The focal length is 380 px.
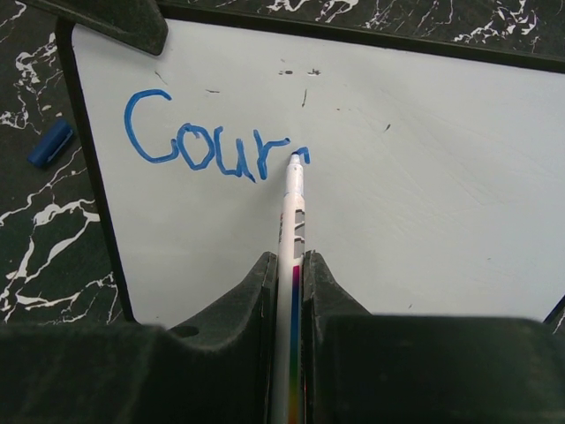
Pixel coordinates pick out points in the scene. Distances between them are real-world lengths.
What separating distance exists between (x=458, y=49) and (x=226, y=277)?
0.17 m

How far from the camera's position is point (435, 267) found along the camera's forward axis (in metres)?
0.23

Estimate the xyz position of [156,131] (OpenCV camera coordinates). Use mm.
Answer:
(-57, -37, 181)

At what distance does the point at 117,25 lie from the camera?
0.480ft

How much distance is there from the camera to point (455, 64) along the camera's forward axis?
0.519ft

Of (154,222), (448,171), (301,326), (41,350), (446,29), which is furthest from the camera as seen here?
(446,29)

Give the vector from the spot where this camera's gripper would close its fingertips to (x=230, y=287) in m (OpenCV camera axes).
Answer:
(-0.036, 0.029, 0.096)

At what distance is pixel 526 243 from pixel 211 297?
198 millimetres

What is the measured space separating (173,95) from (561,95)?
175 millimetres

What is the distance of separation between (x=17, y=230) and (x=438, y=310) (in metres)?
0.32

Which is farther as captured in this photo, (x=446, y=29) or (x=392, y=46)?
(x=446, y=29)

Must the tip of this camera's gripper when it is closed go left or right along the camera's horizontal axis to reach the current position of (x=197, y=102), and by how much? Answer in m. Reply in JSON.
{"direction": "left", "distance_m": 0.041}

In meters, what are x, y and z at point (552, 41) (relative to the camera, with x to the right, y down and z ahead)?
(0.305, -0.193, 0.409)

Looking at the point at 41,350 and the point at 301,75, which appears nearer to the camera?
the point at 41,350

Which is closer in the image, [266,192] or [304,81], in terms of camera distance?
[304,81]

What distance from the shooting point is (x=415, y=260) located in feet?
0.75

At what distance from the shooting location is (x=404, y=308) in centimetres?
25.7

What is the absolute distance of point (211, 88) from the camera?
6.62 inches

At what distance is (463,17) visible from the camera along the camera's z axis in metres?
0.40

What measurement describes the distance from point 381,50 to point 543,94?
0.08m

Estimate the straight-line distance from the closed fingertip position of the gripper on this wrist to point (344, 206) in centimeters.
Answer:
6.7

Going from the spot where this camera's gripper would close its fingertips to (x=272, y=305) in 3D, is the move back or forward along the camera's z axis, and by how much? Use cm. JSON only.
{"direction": "back", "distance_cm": 3.8}

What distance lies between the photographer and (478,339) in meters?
0.03

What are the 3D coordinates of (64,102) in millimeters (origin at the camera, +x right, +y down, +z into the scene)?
(-182, -92, 333)

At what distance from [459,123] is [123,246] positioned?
19.1 cm

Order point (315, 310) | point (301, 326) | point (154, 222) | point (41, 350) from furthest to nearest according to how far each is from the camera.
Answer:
point (154, 222) → point (301, 326) → point (315, 310) → point (41, 350)

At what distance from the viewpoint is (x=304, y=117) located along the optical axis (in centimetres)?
17.5
